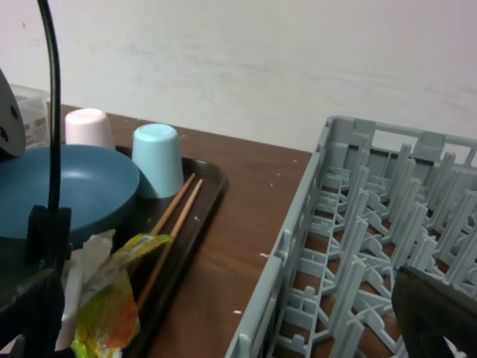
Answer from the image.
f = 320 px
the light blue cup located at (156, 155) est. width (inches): 2.3
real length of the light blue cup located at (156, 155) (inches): 3.8
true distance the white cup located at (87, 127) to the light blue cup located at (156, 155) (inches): 4.6
